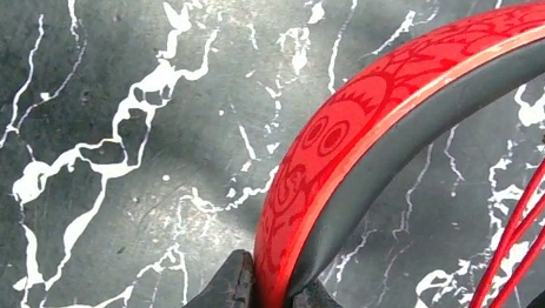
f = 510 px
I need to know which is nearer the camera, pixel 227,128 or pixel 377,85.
Pixel 377,85 sits closer.
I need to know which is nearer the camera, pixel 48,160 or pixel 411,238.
Pixel 48,160 sits closer.
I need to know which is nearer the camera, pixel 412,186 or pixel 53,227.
Pixel 53,227 sits closer.
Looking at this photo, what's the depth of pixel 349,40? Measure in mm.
245 mm, roughly.
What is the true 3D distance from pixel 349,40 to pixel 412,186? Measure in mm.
84 mm
